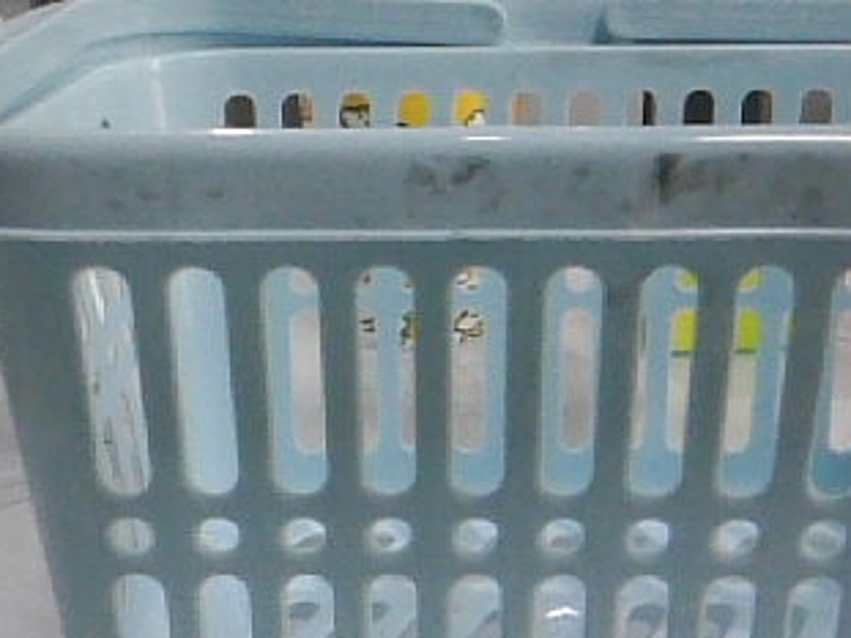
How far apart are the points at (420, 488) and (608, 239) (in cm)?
6.8
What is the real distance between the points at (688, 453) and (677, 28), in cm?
20.8
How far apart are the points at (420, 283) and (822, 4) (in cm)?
24.3
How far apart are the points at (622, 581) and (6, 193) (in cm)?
15.2
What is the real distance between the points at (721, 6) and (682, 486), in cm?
21.8
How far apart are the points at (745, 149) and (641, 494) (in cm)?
8.3
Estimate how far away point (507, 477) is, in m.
0.289
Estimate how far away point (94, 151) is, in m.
0.239
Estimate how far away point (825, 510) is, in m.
0.291
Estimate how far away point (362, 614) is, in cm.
30.7
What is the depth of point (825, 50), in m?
0.442
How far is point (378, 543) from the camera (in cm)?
29.9
